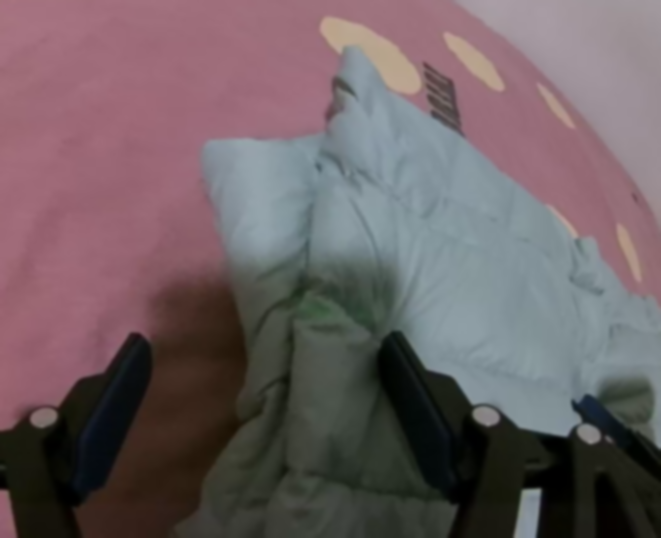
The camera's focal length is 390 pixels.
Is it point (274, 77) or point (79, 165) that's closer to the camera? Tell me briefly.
Between point (274, 77) and point (79, 165), the one more in the foreground is point (79, 165).
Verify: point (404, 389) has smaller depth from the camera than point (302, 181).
yep
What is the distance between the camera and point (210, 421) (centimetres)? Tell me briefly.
From the viewpoint of this photo, point (210, 421) is 12.6 cm away.
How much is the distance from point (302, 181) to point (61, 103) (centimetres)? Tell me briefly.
The segment joining point (302, 181) and point (61, 103) has a length of 12.9 cm.
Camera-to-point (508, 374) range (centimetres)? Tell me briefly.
The camera sees point (508, 374) at a depth of 17.9 cm.
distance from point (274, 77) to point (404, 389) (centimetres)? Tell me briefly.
The actual distance between point (274, 77) and point (404, 389) is close to 20.9 cm.
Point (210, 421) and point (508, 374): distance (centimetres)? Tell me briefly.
In the real scene, point (210, 421) and point (508, 374) are separated by 14.4 cm, point to point.
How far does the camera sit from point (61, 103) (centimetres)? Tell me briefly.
Seen from the camera, point (61, 103) lies at a depth of 14.3 cm.
